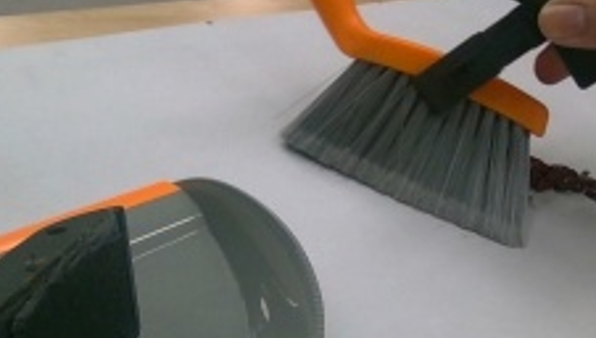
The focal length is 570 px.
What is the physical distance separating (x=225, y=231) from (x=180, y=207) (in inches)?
1.11

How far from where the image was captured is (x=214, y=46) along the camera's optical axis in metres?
0.435

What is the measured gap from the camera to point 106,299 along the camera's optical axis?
81 millimetres

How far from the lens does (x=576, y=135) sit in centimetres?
39.5

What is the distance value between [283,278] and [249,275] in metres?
0.021

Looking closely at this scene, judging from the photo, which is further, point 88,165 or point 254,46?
point 254,46

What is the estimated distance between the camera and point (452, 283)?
251 millimetres

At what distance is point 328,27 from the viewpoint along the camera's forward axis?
312 millimetres

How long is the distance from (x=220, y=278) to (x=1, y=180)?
11.7 cm

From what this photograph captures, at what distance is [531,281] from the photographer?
0.258 m

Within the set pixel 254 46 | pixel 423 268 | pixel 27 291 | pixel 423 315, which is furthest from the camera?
pixel 254 46

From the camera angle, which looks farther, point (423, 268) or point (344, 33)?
point (344, 33)

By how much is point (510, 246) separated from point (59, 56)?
0.991 ft

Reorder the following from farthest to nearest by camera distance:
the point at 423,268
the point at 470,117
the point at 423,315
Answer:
the point at 470,117
the point at 423,268
the point at 423,315

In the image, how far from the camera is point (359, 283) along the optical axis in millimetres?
245

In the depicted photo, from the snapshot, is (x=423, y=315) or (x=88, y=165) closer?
(x=423, y=315)

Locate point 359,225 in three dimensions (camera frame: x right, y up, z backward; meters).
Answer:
(0.031, -0.028, -0.278)

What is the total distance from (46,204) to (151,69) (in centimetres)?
14.9

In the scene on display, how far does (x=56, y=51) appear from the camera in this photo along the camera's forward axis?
1.292ft

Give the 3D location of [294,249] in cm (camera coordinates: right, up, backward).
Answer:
(-0.1, -3.0, -21.1)

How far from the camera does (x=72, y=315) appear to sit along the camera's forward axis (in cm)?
7.3

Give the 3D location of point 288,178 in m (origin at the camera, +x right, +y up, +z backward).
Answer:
(-0.004, -0.005, -0.306)

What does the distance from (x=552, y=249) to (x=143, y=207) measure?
201 mm
